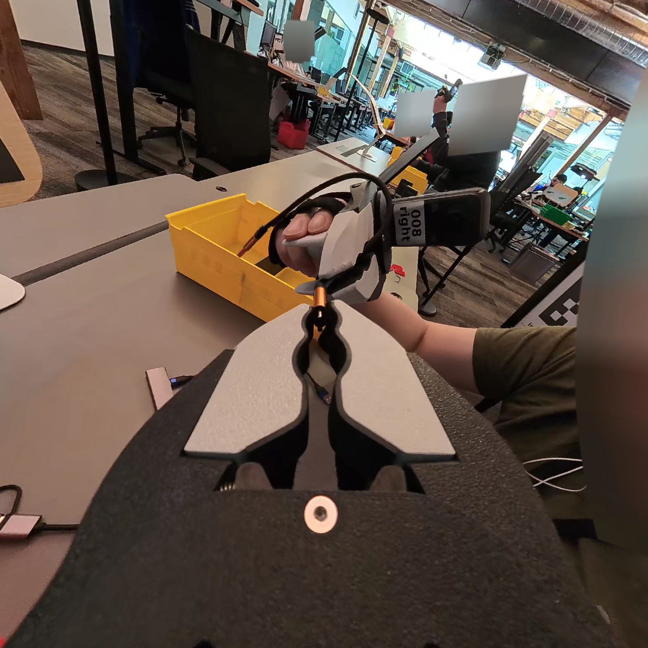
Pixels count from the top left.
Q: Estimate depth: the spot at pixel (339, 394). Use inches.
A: roughly 3.1 inches
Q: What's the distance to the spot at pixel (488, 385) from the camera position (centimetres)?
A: roughly 41.0 centimetres
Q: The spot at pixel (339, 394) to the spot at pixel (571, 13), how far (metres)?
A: roughly 6.582 metres
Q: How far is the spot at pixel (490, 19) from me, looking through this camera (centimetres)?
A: roughly 415.9 centimetres
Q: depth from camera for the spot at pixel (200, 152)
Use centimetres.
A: roughly 122.4 centimetres
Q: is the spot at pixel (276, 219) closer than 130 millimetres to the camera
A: no
